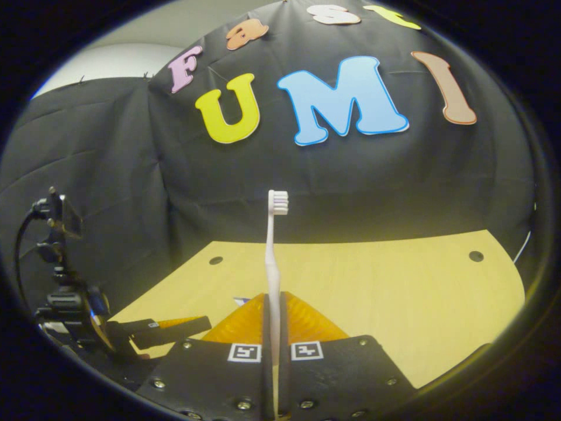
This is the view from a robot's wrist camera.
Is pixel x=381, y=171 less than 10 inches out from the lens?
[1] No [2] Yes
1

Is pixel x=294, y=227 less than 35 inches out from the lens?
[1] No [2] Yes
2

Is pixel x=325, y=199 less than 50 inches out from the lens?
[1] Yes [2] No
1

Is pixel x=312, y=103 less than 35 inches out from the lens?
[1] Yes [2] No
1

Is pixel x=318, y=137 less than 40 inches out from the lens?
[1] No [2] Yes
2

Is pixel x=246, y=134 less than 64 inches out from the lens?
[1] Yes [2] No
1

